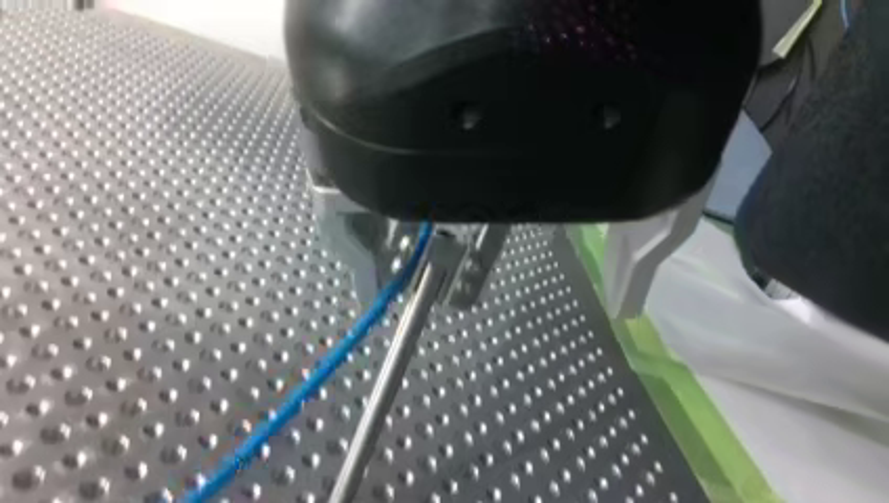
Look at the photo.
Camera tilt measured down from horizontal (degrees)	24
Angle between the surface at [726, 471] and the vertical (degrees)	89
